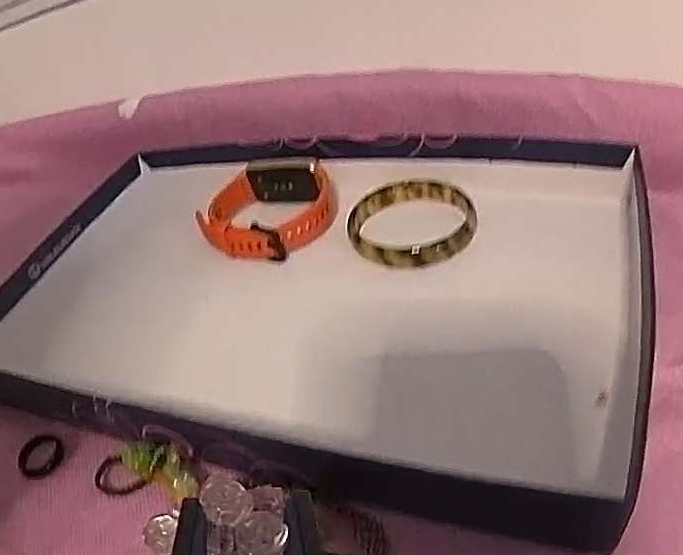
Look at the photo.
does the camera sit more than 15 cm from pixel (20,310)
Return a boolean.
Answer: true
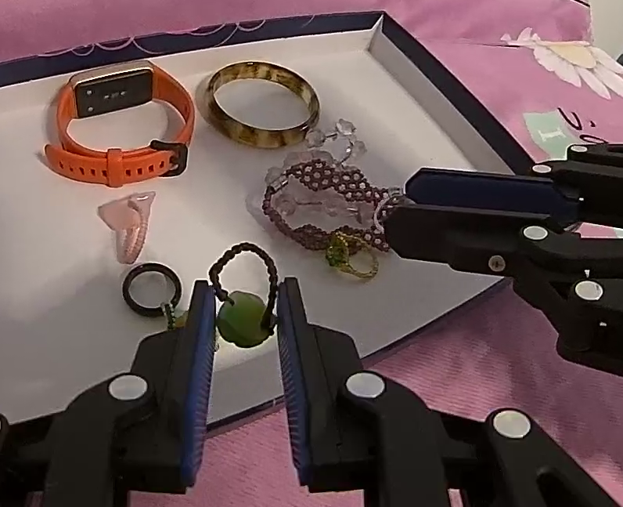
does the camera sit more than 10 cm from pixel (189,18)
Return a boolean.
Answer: true
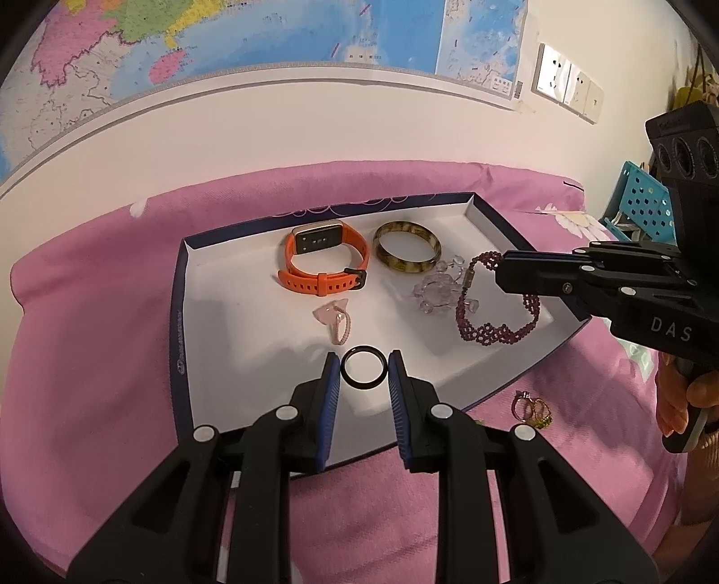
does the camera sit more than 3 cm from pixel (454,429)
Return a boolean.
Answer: true
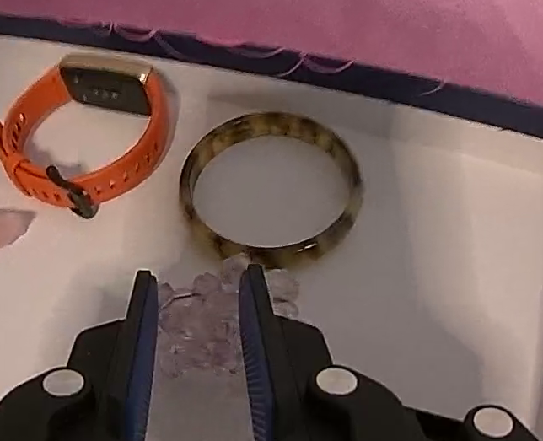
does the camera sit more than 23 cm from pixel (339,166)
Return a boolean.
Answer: false
